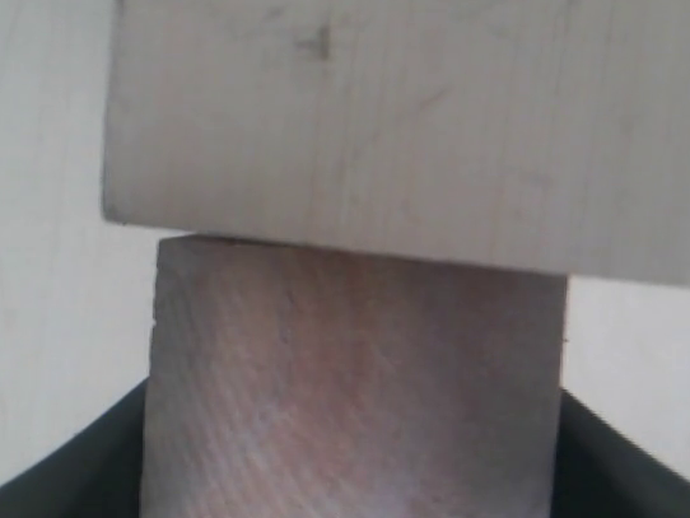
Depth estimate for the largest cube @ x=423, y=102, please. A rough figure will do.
7cm.

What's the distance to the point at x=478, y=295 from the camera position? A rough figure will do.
8cm.

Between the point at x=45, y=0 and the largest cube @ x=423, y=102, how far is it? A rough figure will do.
12cm.

